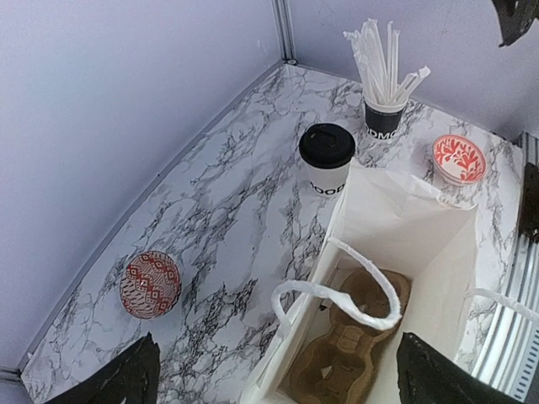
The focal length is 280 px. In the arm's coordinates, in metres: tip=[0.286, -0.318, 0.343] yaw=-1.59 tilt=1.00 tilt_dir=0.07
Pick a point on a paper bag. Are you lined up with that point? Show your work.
Paper bag: at (392, 216)
Going straight down, the gripper lands at: (309, 363)
Offset right in the image ≈ 0.089 m
Offset up in the image ≈ 0.117 m
Image right, in the arm's axes = (cos(yaw), sin(yaw)) = (cos(-1.59), sin(-1.59)) = (-0.019, -1.000)
Image up, in the arm's axes = (-sin(yaw), cos(yaw)) = (1.000, -0.019)
Move = offset right × image right + offset up × image up = 0.089 × (-0.019, -1.000) + 0.117 × (1.000, -0.019) = (0.115, -0.091) m
Target = tip + move = (0.286, -0.318) + (0.115, -0.091) = (0.401, -0.409) m
Distance to move = √(0.115² + (-0.091)²) = 0.147 m
Lined up (within 0.02 m)? 0.147 ≥ 0.02, so no
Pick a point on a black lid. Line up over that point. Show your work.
Black lid: at (326, 145)
Going straight down, the gripper lands at: (309, 363)
Offset right in the image ≈ 0.048 m
Offset up in the image ≈ 0.299 m
Image right, in the arm's axes = (cos(yaw), sin(yaw)) = (cos(-1.59), sin(-1.59)) = (-0.019, -1.000)
Image up, in the arm's axes = (-sin(yaw), cos(yaw)) = (1.000, -0.019)
Move = offset right × image right + offset up × image up = 0.048 × (-0.019, -1.000) + 0.299 × (1.000, -0.019) = (0.298, -0.054) m
Target = tip + move = (0.286, -0.318) + (0.298, -0.054) = (0.584, -0.372) m
Distance to move = √(0.298² + (-0.054)²) = 0.303 m
Lined up to begin with (within 0.02 m)? 0.303 ≥ 0.02, so no
